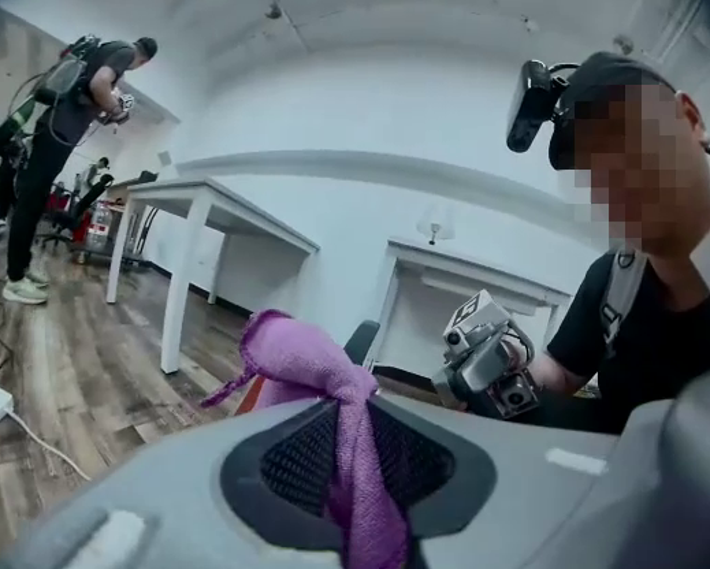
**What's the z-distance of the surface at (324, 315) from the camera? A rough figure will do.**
approx. 146 centimetres

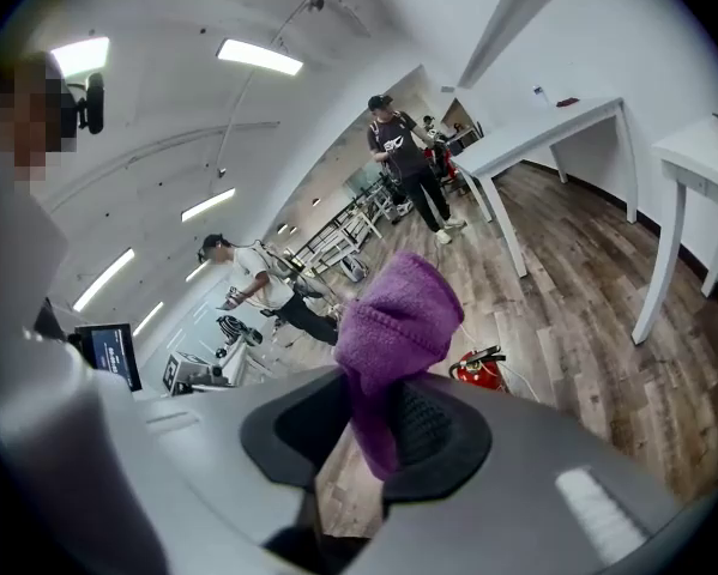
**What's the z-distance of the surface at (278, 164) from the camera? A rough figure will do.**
approx. 351 centimetres

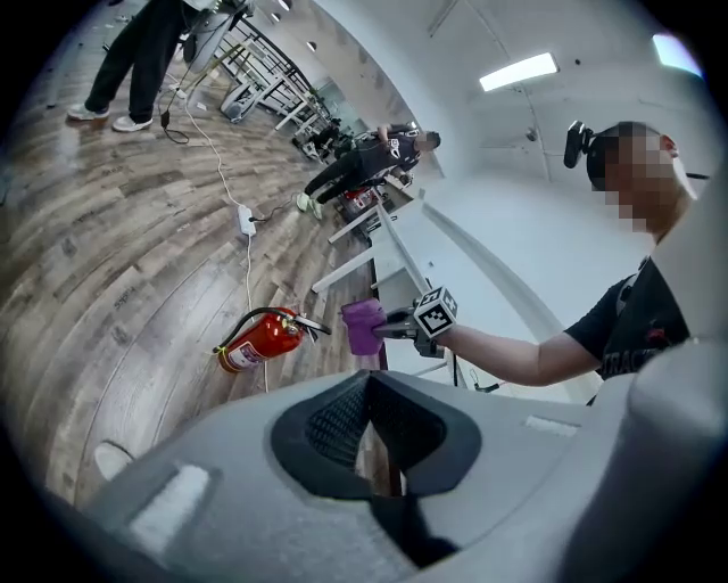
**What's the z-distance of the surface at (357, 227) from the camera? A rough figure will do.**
approx. 306 centimetres

